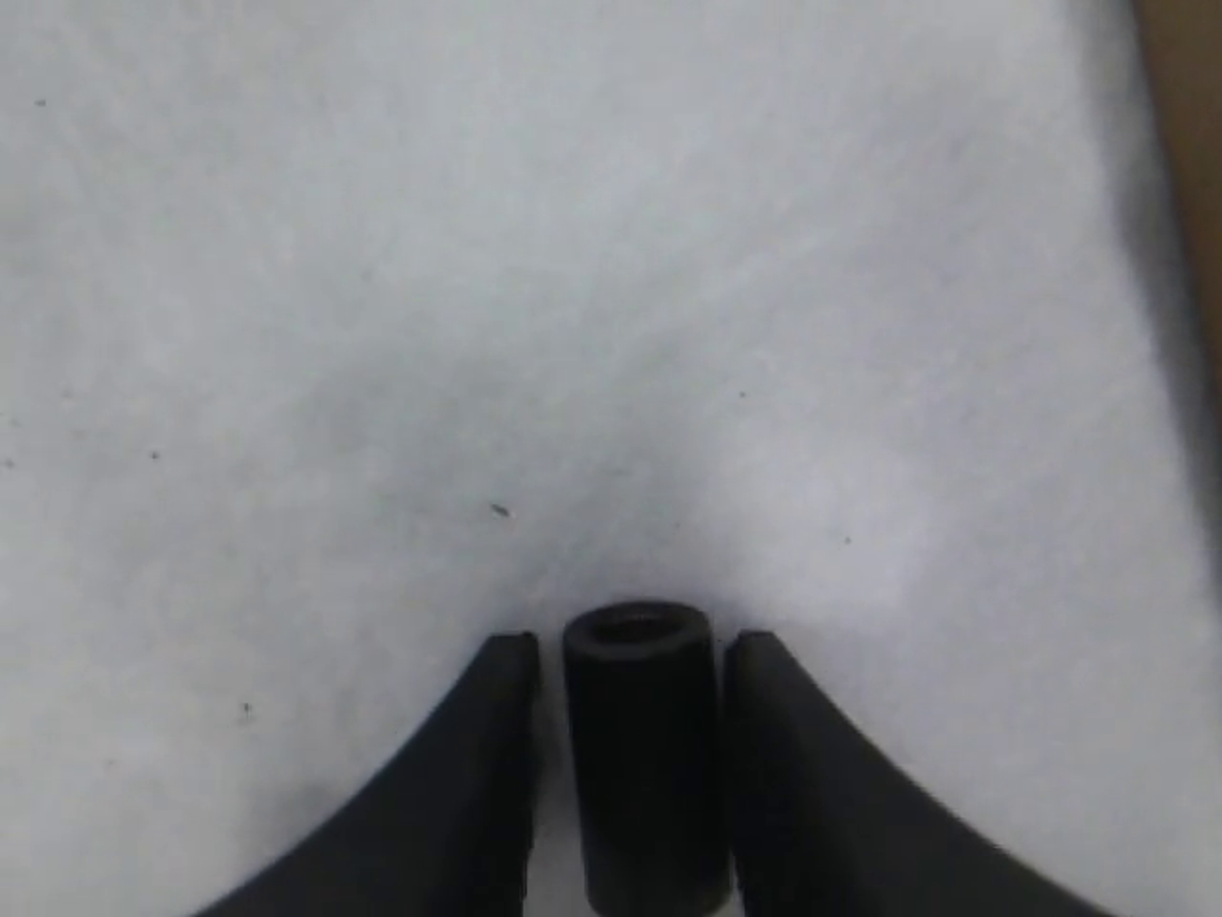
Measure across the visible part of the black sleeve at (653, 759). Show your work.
Actual size ≈ 1.7 cm
Edges: (572, 766), (719, 755)
Apparent size = sqrt((719 - 572)^2 + (766 - 755)^2) = 147 px
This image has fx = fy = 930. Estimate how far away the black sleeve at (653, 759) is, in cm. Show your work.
Depth = focal length * actual size / apparent size = 930 * 1.7 / 147 = 10.8 cm
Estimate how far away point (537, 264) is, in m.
0.111
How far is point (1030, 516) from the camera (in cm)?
11.9
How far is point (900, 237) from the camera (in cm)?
11.2
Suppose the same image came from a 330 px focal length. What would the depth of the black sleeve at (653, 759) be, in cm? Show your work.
Depth = focal length * actual size / apparent size = 330 * 1.7 / 147 = 3.8 cm
